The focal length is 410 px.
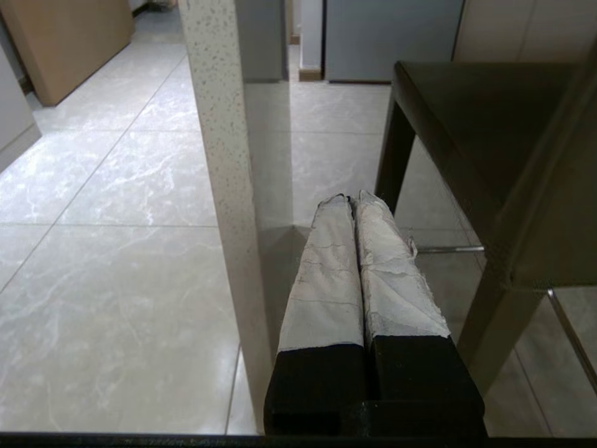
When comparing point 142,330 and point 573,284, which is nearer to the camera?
point 573,284

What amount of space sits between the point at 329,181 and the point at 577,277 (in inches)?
41.31

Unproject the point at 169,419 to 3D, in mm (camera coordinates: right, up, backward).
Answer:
(-234, -355, -732)

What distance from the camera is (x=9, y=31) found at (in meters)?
1.62

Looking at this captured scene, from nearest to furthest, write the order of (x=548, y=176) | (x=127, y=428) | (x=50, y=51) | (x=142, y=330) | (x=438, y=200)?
(x=548, y=176), (x=127, y=428), (x=142, y=330), (x=438, y=200), (x=50, y=51)

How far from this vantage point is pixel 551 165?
0.24 m

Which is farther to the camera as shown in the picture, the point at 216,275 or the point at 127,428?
the point at 216,275

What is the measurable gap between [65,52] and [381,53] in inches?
56.18

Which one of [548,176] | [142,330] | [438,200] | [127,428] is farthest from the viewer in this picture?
[438,200]

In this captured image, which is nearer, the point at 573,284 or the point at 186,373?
the point at 573,284

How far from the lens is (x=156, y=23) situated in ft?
9.13

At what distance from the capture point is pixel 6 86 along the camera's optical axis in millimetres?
1386

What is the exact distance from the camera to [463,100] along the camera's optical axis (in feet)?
1.58

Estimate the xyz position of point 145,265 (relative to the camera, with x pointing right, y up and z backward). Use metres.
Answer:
(-0.385, -0.104, -1.030)

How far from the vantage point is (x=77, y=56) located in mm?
1896

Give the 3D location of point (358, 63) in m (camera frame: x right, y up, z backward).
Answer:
(0.290, 0.770, -1.928)

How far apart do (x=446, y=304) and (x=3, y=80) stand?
1.55 meters

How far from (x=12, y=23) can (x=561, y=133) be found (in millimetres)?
1939

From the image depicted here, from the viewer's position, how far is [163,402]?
756mm

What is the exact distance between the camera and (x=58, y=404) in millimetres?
750

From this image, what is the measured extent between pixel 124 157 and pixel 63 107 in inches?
22.37

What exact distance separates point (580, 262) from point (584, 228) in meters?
0.04

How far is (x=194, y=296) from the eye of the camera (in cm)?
95.1
